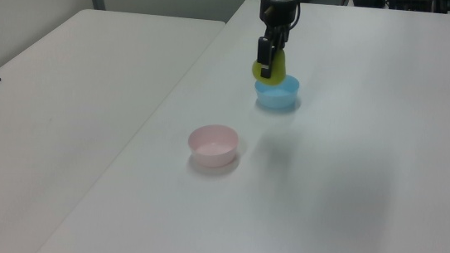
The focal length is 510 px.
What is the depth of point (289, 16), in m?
1.02
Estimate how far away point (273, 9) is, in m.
1.01
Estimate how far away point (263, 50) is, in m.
1.03
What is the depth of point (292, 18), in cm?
102.9
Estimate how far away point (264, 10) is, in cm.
101.9
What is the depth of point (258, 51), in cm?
103.8
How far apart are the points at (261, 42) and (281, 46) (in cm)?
11.6
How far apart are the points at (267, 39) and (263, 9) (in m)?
0.06
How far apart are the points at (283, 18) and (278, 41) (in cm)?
5.4
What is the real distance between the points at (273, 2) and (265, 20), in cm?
3.8
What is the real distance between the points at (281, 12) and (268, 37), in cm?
5.5
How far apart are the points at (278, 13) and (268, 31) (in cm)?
4.5
